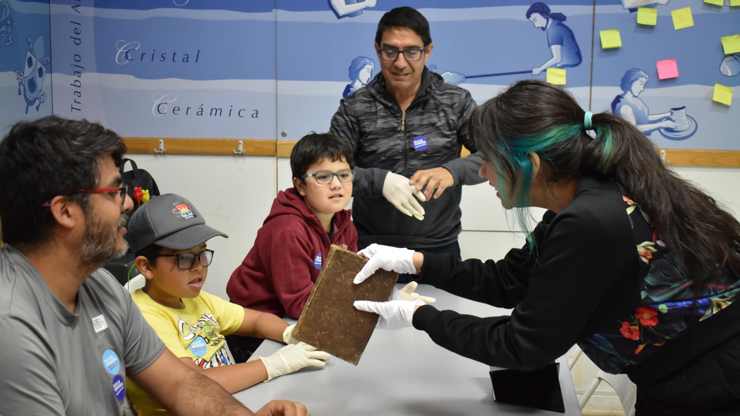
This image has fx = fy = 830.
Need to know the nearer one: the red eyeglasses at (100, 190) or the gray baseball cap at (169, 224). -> The red eyeglasses
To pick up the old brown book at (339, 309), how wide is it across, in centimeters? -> Approximately 14.5 cm
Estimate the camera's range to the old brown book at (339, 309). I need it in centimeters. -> Approximately 170.4 cm
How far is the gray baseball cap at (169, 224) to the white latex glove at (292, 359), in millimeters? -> Approximately 416 mm
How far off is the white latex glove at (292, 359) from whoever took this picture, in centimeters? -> Approximately 177.6 cm
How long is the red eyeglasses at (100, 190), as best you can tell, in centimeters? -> Approximately 16.2 cm
